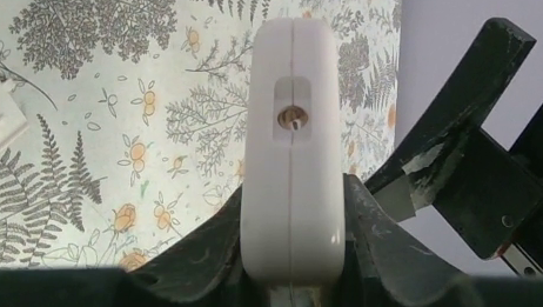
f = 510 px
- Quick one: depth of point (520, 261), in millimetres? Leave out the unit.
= 230
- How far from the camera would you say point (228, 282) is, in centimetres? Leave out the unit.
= 7.7
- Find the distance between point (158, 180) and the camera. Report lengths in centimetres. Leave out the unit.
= 36.6
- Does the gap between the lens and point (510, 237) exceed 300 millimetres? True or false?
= false
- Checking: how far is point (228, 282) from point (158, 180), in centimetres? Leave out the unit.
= 29.8
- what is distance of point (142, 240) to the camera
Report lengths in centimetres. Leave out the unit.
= 36.2
